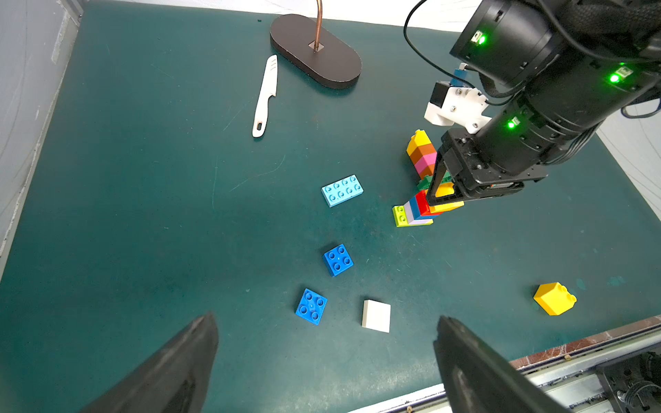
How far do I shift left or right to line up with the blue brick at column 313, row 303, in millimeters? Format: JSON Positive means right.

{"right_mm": -17}

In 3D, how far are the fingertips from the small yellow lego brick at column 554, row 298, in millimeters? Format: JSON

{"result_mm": 435}

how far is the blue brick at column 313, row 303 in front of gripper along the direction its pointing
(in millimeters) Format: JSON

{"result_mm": 152}

